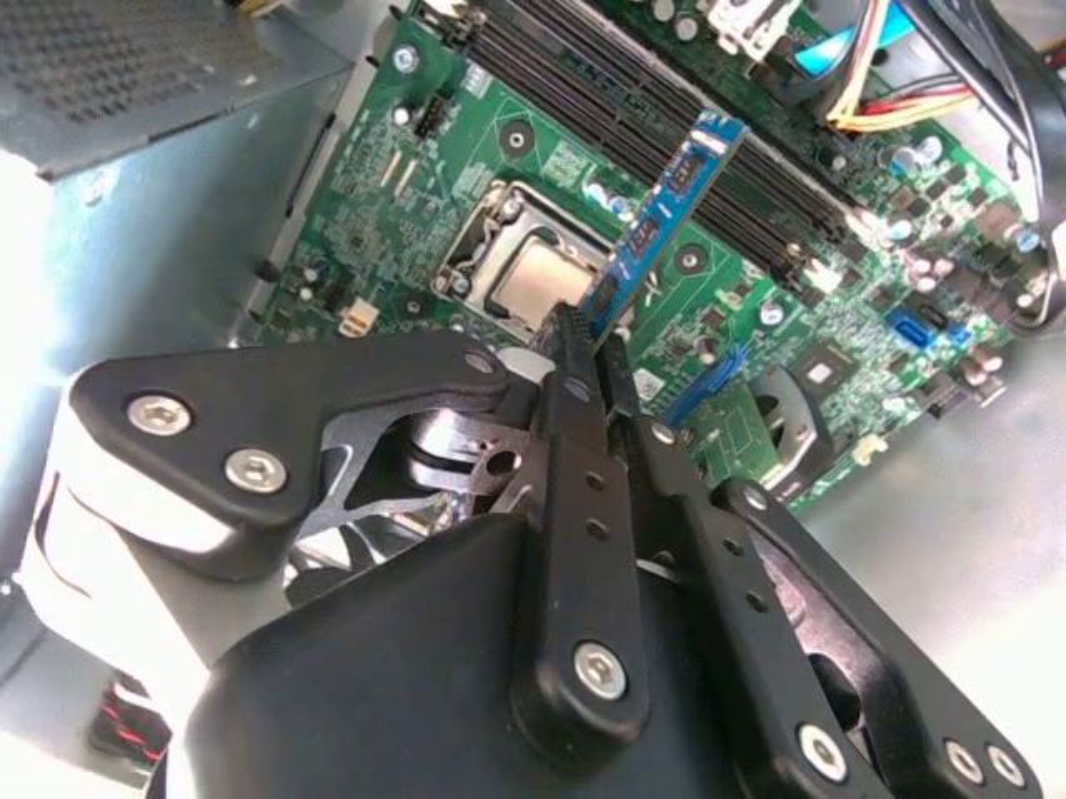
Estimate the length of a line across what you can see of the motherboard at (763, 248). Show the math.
Physical size ≈ 22.1 cm
Opposite edges: (354, 119), (1010, 326)
Size in pixels = √((1010 − 354)² + (326 − 119)²) = 688 px
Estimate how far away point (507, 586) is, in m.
0.080
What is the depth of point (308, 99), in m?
0.195
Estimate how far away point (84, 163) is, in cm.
10.1
